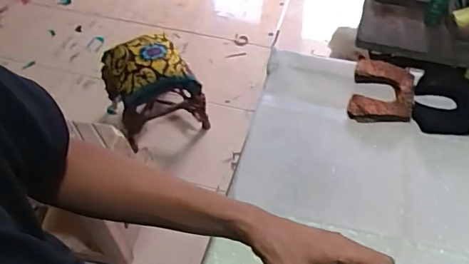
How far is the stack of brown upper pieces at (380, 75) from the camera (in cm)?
102.9
